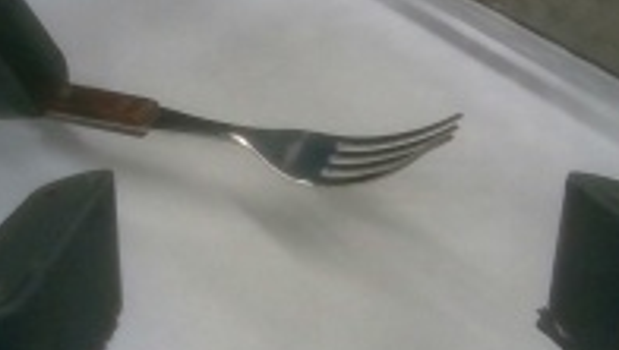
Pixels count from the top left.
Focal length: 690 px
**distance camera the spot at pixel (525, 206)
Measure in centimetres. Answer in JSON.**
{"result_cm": 22.6}

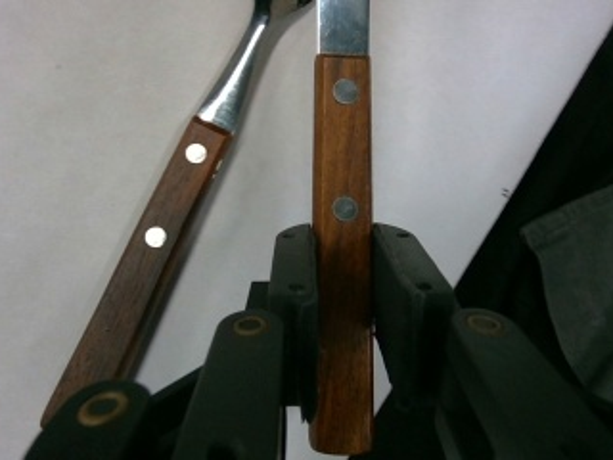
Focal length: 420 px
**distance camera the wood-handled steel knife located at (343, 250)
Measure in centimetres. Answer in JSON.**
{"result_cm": 9.1}

